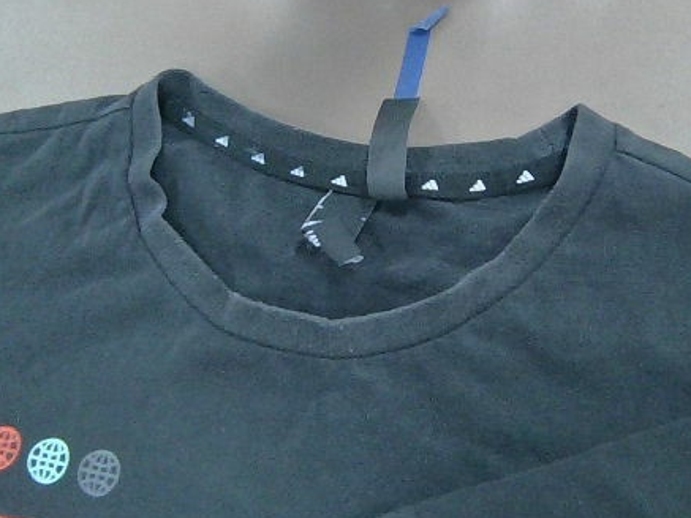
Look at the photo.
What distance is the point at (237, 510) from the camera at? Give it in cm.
27.0
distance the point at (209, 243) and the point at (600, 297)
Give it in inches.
6.3
